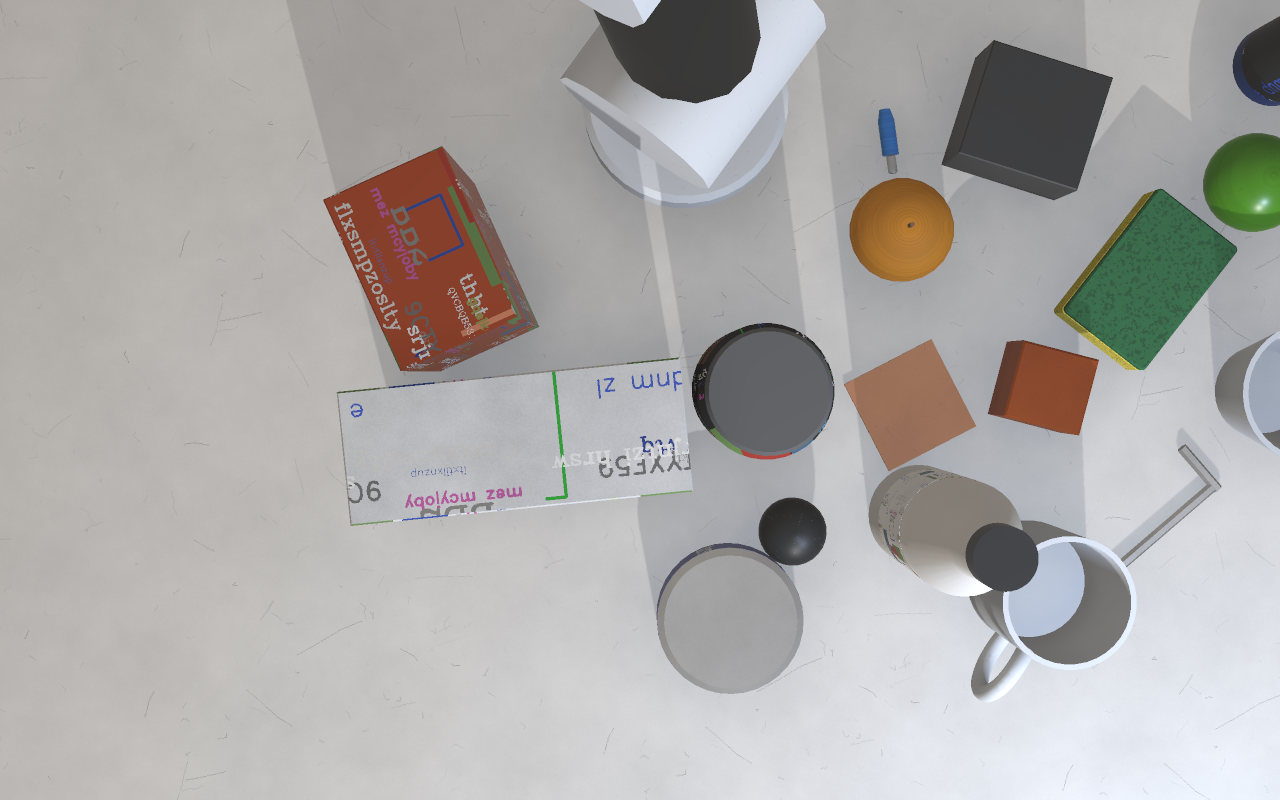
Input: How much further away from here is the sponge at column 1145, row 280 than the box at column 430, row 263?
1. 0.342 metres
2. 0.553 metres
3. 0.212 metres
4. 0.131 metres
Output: 4. 0.131 metres
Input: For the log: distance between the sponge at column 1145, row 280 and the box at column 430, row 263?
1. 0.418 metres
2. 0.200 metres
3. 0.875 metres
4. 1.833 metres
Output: 1. 0.418 metres
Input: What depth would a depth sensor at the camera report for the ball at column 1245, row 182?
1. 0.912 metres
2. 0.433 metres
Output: 1. 0.912 metres
